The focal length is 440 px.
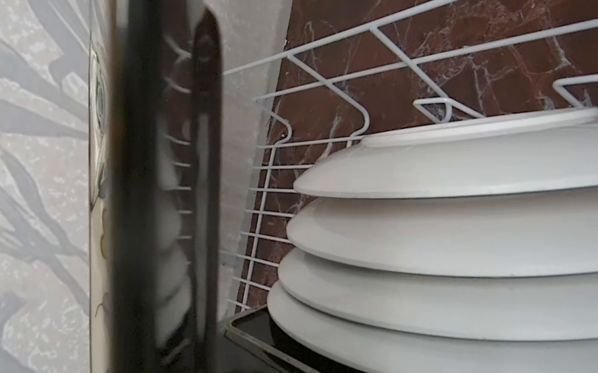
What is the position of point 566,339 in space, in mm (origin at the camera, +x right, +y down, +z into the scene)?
(90, 51, 190)

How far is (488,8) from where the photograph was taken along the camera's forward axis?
0.421 meters

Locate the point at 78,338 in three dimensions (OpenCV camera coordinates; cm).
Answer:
(-24.8, 16.3, 46.2)

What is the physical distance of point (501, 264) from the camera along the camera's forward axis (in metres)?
0.196

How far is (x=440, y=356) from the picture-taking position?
19.2 centimetres

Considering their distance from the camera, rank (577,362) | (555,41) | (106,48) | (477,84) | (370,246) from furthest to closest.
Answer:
1. (477,84)
2. (555,41)
3. (370,246)
4. (577,362)
5. (106,48)

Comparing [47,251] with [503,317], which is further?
[47,251]

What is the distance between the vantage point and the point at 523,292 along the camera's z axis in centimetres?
19.4

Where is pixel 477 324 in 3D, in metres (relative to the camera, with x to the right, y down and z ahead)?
(0.063, 0.048, 0.192)

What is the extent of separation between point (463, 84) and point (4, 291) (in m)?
0.471

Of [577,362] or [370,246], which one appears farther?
[370,246]

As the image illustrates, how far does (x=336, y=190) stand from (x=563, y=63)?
228 mm

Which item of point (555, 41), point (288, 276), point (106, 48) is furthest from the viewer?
point (555, 41)

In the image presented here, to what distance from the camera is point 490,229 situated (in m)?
0.199

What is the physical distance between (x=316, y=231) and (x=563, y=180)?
0.100 meters

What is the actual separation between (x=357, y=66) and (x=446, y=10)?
0.094 m

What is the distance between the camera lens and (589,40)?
0.365 metres

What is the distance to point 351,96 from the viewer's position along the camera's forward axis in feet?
1.655

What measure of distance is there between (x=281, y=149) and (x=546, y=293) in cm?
39.6

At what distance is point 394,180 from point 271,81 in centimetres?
43.3

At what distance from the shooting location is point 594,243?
197 millimetres

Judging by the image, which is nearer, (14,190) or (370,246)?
(370,246)

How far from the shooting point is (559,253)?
0.196 m
